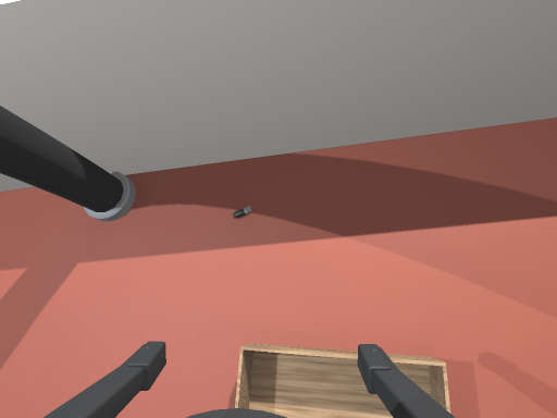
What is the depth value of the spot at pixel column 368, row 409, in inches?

16.3 in

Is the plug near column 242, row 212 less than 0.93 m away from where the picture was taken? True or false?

true

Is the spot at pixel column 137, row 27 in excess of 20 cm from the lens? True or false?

true

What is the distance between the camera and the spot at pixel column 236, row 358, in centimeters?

46.2 cm

